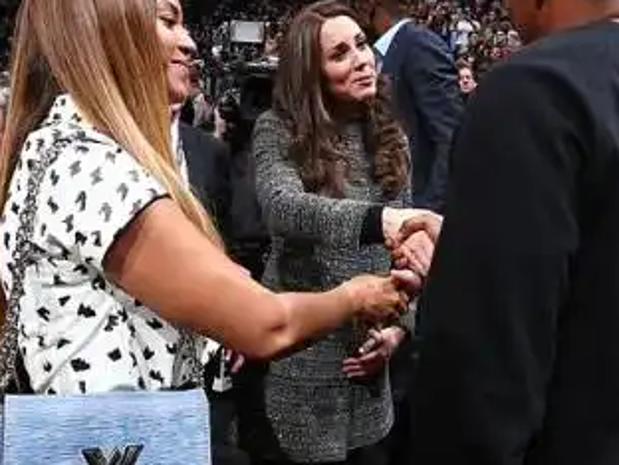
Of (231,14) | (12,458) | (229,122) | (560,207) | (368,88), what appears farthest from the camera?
(231,14)

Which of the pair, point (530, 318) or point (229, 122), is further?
point (229, 122)

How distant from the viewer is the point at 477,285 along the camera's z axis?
0.96m

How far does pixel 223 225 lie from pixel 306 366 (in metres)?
1.21

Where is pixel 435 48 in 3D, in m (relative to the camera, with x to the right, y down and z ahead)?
(0.42, -0.61, 3.06)

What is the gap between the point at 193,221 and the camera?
4.16 feet

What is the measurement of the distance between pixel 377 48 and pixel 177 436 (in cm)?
218

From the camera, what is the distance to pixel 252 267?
345 cm

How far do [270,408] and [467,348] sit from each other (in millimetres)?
1055

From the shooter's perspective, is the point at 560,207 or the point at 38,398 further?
the point at 38,398

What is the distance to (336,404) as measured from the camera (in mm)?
1922

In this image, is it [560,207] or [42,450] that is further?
[42,450]

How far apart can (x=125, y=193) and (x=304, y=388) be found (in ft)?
2.81

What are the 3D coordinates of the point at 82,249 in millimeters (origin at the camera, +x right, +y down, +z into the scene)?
(-279, 20, 1196)

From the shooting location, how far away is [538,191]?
93 centimetres

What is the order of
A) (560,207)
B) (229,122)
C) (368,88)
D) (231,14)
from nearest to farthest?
1. (560,207)
2. (368,88)
3. (229,122)
4. (231,14)

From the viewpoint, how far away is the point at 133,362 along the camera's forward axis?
50.1 inches

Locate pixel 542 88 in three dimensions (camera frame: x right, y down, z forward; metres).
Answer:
(0.24, -0.15, 0.94)

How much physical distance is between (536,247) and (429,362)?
6.8 inches

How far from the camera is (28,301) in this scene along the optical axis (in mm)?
1271

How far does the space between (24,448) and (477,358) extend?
0.60 meters

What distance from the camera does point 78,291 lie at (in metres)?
1.25

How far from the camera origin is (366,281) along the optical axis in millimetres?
1376
